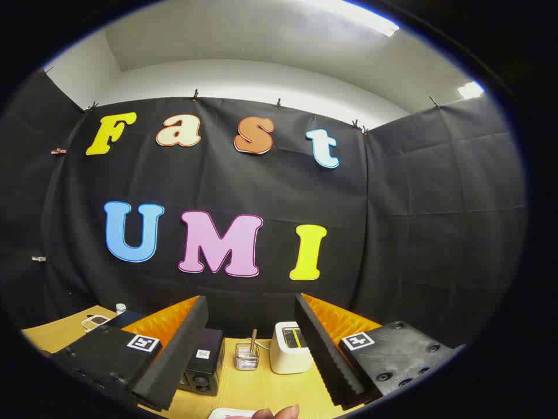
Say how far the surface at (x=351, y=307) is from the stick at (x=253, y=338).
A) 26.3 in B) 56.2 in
A)
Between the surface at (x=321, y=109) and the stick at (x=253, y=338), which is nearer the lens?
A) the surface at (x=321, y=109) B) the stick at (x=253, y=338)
B)
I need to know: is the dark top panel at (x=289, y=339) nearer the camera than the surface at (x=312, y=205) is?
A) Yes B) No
A)
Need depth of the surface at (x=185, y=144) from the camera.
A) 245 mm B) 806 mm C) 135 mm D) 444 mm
B)
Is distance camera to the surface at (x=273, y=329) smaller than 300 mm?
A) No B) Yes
A)
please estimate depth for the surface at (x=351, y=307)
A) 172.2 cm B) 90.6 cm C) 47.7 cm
B)
